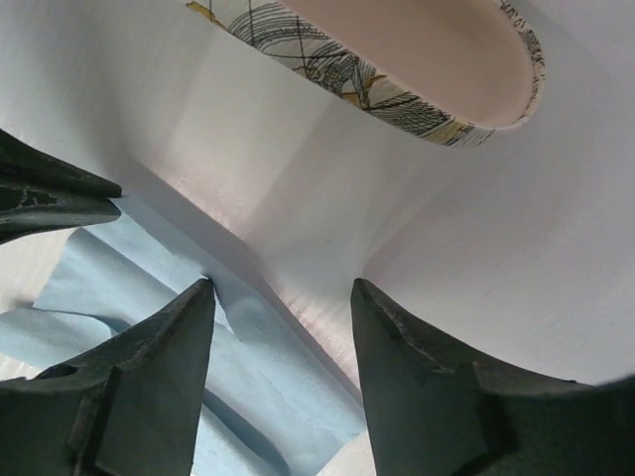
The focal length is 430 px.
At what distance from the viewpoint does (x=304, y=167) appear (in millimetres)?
142

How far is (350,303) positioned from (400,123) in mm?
79

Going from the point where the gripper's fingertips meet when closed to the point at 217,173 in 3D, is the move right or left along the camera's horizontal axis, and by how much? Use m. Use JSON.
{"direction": "left", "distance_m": 0.022}

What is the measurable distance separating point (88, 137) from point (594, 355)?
0.192 metres

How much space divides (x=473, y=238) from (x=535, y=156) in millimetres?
31

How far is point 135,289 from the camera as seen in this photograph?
0.529 feet

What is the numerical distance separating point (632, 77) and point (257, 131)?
0.110m

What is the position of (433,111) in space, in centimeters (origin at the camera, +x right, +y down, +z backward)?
(2.2, -2.4, -8.2)

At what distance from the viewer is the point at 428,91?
0.286 ft

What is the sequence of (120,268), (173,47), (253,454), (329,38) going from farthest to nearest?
1. (253,454)
2. (120,268)
3. (173,47)
4. (329,38)

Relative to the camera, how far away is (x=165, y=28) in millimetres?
132

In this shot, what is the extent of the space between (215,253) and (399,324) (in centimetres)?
7.8

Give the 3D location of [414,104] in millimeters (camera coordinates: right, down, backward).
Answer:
(18, -25, -83)

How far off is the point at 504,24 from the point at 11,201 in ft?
0.435

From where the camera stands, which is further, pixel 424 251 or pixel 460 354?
pixel 424 251

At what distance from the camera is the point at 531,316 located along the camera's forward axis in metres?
0.150

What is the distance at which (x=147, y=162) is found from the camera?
5.75 inches

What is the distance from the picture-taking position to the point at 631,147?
0.430ft

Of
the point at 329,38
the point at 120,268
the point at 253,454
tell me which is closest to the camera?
the point at 329,38

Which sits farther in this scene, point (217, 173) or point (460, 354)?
point (217, 173)

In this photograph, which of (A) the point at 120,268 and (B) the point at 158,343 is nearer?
(B) the point at 158,343

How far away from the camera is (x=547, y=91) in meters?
0.128

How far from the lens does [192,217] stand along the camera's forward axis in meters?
0.151

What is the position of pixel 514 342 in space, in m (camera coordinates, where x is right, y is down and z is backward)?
(0.068, 0.037, -0.153)

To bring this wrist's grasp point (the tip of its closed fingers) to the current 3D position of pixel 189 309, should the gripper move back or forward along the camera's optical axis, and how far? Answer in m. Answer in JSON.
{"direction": "back", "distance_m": 0.040}

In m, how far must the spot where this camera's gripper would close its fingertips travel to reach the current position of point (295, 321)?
0.018

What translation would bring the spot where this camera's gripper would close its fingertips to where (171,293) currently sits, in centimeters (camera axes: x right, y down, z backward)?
(-4.4, 0.4, -1.2)
